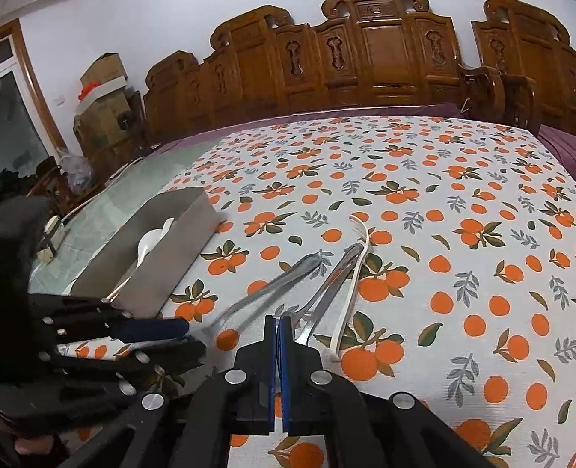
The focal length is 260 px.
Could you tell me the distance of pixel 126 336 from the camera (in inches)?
5.79

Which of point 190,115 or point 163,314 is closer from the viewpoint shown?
point 163,314

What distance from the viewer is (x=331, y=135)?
0.525 meters

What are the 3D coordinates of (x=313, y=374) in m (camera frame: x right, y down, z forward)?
(0.009, 0.045, 0.077)

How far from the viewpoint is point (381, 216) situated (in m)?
0.278

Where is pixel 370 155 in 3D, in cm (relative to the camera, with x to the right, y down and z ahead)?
(13.6, -13.1, 40.8)

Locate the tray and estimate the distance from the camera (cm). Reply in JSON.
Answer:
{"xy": [189, 245], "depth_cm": 29.3}

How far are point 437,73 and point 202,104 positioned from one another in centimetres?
137.2

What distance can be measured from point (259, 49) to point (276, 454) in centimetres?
157.9

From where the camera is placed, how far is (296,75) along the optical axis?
119.2 centimetres

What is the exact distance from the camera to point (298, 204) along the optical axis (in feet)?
1.108

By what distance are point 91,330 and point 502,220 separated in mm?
397

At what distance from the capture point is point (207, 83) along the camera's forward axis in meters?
1.415

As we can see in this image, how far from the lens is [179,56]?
137.6 centimetres

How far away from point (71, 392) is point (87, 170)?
2.092 m

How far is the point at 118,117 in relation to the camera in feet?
4.943

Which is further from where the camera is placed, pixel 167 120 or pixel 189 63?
pixel 167 120

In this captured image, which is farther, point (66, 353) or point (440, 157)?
point (440, 157)
